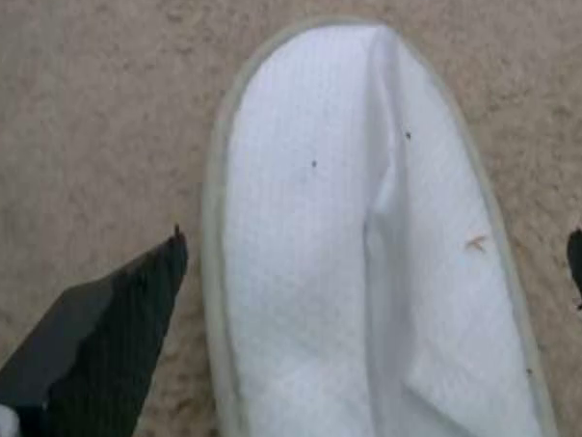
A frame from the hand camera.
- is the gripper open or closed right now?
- The gripper is open, with its fingers wide apart.
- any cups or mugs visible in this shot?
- No, none visible.
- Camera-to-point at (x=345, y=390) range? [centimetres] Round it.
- 13 centimetres
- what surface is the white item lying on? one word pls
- Carpet
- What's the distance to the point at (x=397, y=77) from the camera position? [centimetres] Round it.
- 18 centimetres
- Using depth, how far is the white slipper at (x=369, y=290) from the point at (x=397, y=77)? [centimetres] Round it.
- 8 centimetres
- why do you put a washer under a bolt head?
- It spreads the clamping load over a larger area and protects the surface underneath.
